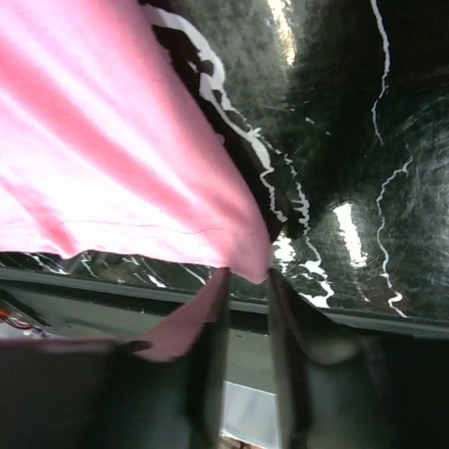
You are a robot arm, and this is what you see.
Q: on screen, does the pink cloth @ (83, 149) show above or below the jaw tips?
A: above
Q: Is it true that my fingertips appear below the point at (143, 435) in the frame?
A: no
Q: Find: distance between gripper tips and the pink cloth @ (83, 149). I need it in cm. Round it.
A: 8 cm
